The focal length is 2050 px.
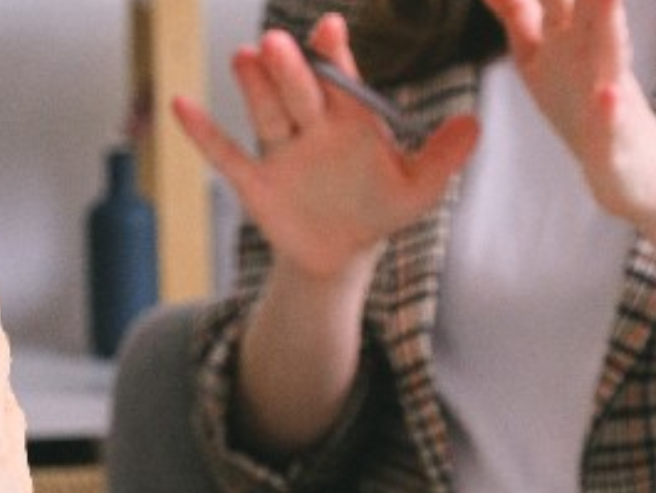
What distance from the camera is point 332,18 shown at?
4.27 feet

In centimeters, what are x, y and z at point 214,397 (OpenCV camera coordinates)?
(-8, 11, 143)

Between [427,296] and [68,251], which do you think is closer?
[427,296]

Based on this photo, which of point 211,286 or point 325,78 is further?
point 211,286

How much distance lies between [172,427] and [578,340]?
1.02 feet

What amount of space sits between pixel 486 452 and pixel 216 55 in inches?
46.0

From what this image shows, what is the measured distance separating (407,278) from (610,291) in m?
0.14

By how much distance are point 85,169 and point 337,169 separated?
117cm

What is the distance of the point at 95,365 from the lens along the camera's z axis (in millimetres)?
2312

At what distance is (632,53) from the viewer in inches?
56.6

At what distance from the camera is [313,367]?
1.39 meters

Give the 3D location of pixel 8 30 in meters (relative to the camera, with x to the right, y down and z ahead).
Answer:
(-0.38, -0.26, 2.45)

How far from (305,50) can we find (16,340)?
44.0 inches

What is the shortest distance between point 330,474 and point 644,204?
336mm

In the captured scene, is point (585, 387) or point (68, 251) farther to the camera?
point (68, 251)

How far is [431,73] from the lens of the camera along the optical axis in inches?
57.9

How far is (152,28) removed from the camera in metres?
2.18

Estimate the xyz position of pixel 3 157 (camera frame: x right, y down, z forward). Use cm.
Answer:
(-39, -11, 245)

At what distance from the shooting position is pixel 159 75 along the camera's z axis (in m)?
2.12

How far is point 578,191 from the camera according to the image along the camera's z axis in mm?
1407

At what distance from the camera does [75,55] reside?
8.05 feet
